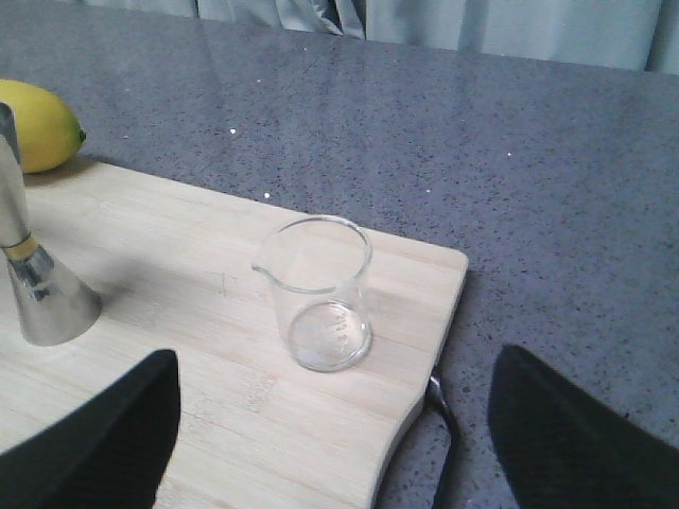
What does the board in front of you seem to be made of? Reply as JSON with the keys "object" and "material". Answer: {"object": "board", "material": "wood"}
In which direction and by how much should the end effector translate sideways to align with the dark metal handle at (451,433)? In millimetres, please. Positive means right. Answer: 49
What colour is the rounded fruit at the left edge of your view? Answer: The fruit is yellow.
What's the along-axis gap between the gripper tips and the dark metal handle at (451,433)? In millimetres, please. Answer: 92
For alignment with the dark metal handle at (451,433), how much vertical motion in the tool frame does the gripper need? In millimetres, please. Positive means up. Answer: -92
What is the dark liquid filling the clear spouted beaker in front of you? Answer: There is no dark liquid in the beaker; it looks empty.
